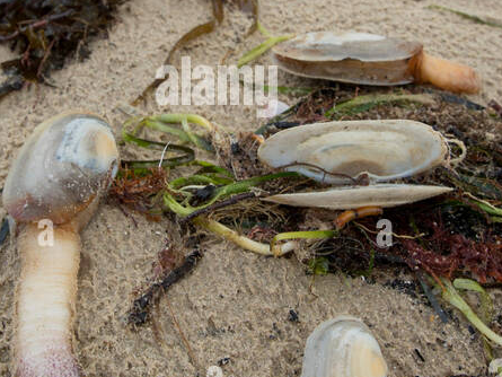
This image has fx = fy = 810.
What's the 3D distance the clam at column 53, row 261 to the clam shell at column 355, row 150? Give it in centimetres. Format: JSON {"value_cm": 18.8}
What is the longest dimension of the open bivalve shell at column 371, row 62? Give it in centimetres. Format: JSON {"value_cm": 14.1}
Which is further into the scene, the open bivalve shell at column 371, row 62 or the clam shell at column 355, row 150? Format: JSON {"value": "open bivalve shell"}
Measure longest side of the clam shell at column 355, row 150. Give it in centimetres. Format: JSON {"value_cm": 11.3}
